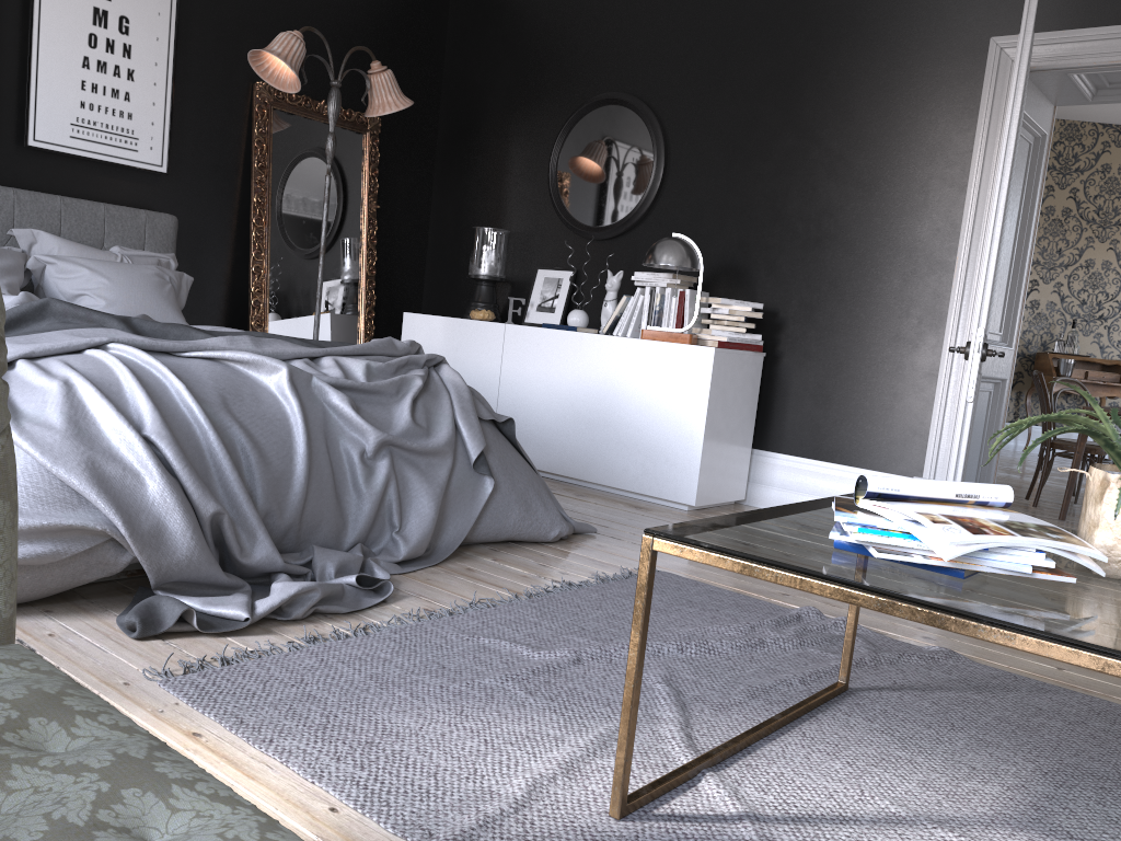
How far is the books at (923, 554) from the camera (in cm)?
172.3
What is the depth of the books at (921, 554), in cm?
173.3
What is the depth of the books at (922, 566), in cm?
175.3
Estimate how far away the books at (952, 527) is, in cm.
173.8
